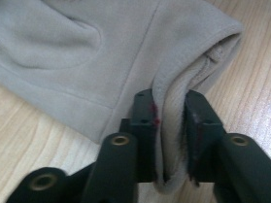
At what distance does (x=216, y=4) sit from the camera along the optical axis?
133 millimetres

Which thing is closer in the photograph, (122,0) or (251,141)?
(251,141)

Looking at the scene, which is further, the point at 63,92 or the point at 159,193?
the point at 63,92

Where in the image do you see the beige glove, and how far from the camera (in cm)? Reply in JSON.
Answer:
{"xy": [68, 48], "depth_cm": 13.7}

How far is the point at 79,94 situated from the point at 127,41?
41 mm

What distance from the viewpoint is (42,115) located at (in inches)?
5.12

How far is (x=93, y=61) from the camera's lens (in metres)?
0.128

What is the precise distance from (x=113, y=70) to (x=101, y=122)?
3.2 centimetres

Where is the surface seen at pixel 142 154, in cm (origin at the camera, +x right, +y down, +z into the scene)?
(0.3, 1.9, 7.8)

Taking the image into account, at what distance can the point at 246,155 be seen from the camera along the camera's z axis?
6.2 cm

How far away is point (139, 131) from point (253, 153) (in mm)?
38

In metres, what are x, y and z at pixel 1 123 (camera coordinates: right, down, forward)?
(-0.087, 0.015, 0.141)

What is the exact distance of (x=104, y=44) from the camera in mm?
130

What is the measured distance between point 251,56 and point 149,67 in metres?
0.059

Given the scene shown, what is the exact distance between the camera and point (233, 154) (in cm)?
6.3

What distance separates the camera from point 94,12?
137 mm

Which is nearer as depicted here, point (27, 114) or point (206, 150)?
point (206, 150)

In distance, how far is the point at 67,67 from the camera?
0.133 m
